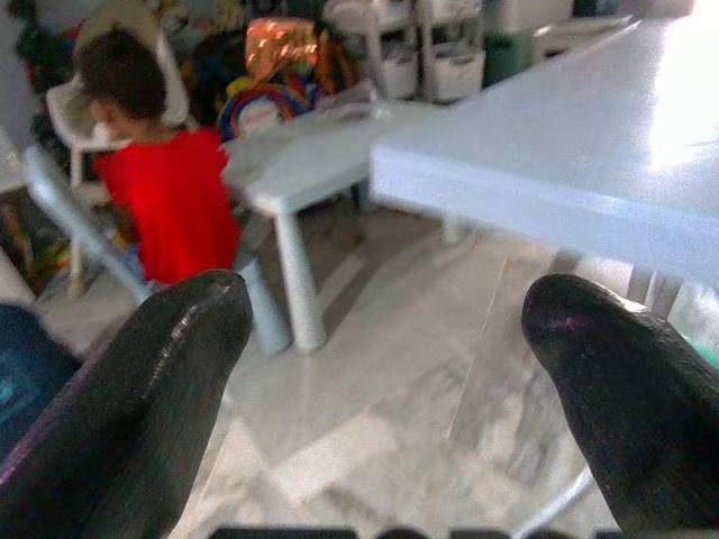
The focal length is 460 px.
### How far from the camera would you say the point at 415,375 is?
1130 mm

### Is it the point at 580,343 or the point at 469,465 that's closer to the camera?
the point at 580,343

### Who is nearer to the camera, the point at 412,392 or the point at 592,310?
the point at 592,310

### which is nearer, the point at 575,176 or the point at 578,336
the point at 578,336

